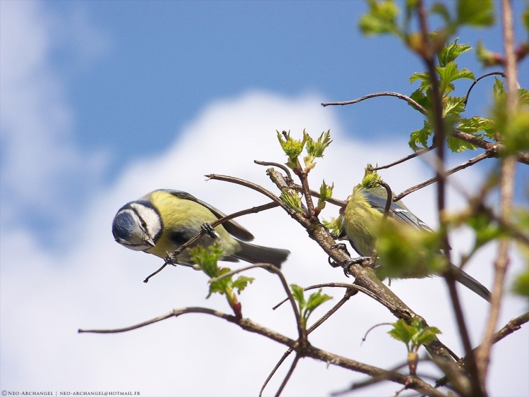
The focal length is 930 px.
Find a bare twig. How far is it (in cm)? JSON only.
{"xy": [335, 285], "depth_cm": 54.0}
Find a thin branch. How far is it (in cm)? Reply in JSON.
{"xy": [204, 232], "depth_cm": 63.7}
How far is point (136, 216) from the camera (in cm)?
91.9
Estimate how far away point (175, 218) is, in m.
0.94
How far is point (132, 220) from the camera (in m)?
0.91
